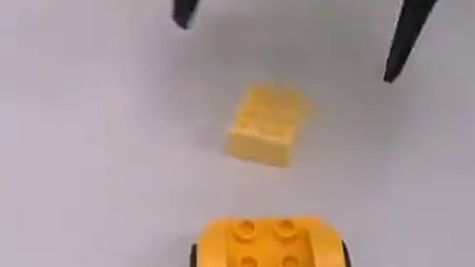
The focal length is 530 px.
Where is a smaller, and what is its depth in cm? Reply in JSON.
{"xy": [272, 114], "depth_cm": 27.0}
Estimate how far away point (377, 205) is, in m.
0.251
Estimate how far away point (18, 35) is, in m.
0.349
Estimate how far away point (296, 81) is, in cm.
31.2
